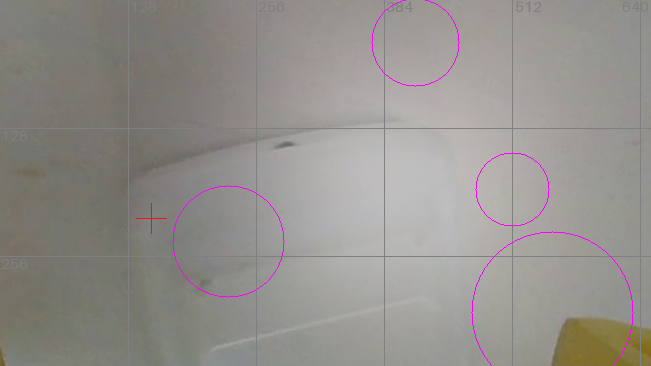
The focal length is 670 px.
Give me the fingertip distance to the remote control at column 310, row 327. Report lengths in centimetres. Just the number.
1.6
